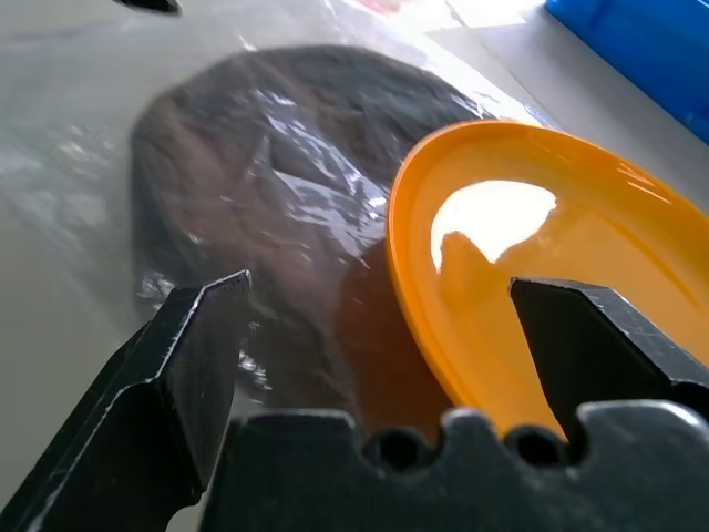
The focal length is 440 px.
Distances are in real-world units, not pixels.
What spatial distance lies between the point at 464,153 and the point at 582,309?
14.0 centimetres

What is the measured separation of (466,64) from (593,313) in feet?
0.880

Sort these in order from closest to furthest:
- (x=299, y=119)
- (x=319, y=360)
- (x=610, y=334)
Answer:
(x=610, y=334), (x=319, y=360), (x=299, y=119)

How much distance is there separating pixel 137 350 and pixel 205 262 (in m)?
0.095

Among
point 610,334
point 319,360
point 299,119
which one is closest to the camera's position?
point 610,334

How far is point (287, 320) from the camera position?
0.489ft

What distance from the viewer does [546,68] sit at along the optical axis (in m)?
0.343

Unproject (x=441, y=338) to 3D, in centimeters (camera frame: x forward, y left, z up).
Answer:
(16.1, -3.4, -2.7)

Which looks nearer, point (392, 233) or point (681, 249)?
point (392, 233)

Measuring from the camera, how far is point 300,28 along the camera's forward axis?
0.273 m

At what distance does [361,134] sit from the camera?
0.218 m

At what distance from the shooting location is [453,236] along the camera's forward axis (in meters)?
0.187

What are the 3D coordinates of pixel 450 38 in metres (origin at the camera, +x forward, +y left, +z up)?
(0.314, -0.073, 0.164)

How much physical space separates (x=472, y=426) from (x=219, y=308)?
0.164ft

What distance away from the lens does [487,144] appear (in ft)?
0.676

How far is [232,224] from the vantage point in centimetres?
16.9

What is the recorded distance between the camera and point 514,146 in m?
0.215

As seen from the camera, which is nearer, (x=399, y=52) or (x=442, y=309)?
(x=442, y=309)

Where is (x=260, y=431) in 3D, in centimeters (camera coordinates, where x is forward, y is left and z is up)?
(5.2, 1.1, -2.0)

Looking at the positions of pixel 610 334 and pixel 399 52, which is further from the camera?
pixel 399 52

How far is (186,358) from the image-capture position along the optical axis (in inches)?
2.60

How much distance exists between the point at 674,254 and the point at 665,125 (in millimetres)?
166

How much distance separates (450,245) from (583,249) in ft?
0.239
